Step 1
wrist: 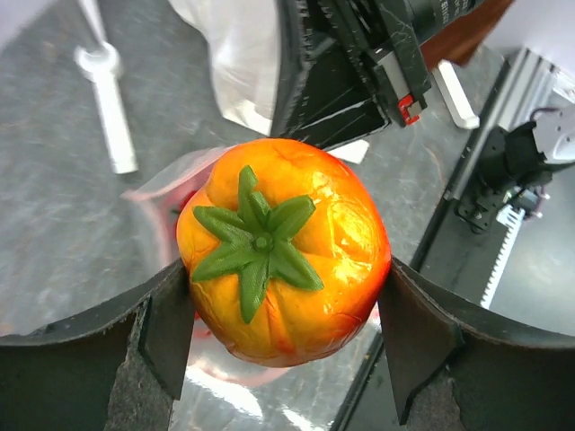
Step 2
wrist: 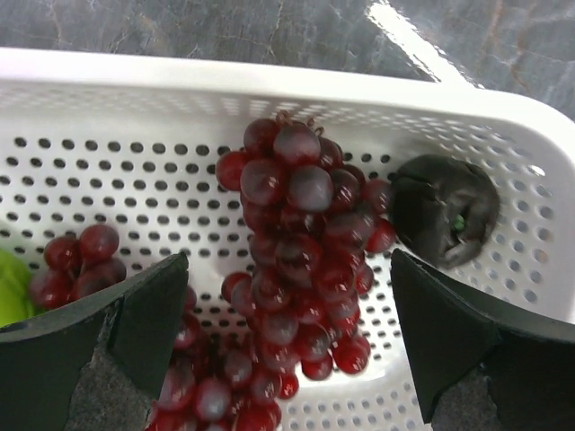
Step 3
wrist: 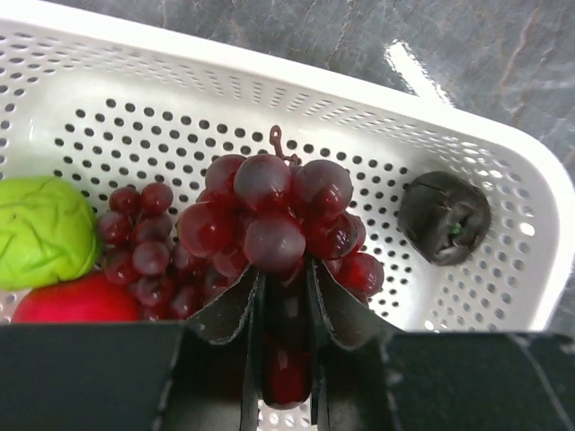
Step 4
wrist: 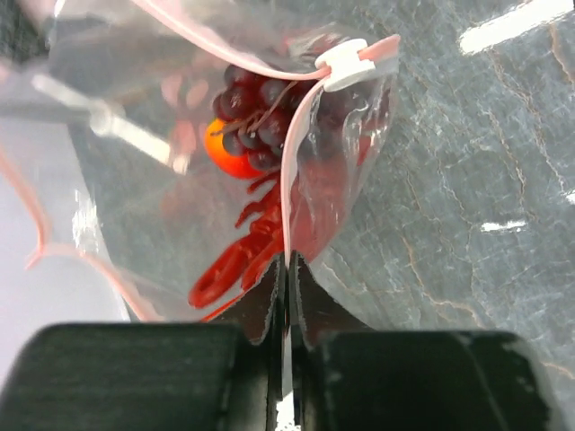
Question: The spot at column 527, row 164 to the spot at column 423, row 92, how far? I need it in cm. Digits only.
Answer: 11.6

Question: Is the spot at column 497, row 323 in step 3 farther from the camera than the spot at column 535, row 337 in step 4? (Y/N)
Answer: N.

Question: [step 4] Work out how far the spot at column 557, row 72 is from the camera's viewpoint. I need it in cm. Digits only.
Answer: 29.2

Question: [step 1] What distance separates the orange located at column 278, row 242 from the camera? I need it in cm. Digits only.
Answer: 10.7

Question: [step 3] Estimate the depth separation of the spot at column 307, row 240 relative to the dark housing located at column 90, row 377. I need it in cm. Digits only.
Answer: 10.4

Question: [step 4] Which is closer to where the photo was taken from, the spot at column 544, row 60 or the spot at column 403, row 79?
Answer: spot at column 544, row 60

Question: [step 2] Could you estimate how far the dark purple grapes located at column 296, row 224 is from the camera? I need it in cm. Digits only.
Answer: 15.8

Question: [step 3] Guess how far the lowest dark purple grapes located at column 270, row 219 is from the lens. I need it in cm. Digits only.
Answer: 12.3

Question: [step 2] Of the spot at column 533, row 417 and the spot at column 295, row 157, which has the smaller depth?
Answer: spot at column 533, row 417

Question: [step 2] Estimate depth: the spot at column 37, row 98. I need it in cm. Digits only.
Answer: 14.3

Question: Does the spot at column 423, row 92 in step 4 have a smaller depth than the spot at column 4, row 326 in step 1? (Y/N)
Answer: Y.

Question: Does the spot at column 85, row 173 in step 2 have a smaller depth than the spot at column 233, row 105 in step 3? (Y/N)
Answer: Y.

